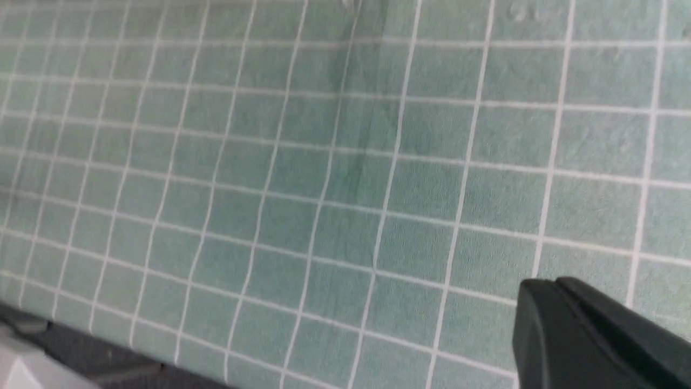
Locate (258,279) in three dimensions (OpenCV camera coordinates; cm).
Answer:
(-6.5, 6.0, 36.3)

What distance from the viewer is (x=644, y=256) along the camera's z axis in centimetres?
26.5

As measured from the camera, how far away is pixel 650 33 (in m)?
0.285

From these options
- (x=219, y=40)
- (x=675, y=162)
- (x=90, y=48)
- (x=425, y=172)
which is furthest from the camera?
(x=90, y=48)

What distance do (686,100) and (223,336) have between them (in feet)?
1.101

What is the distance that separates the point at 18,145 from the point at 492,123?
0.484 metres

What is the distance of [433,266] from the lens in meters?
0.310

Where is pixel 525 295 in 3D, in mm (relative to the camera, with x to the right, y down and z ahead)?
(40, 21, 109)

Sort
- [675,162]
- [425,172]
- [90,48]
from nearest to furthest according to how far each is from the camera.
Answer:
[675,162]
[425,172]
[90,48]

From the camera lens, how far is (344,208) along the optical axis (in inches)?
13.52

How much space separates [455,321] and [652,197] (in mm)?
129

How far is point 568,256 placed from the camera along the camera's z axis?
0.919 feet

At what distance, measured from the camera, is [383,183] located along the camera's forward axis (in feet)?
1.097

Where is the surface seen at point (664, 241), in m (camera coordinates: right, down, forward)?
(0.170, 0.023, 0.262)

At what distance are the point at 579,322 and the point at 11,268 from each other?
0.542 metres

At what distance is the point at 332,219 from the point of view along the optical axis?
346mm

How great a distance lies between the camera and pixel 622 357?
86 millimetres

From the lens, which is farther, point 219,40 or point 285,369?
point 219,40

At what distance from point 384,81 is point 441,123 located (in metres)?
0.054

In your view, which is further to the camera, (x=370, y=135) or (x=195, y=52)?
(x=195, y=52)

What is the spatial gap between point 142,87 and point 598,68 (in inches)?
14.77

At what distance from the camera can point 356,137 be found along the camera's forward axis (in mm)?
350

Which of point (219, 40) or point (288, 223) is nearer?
point (288, 223)
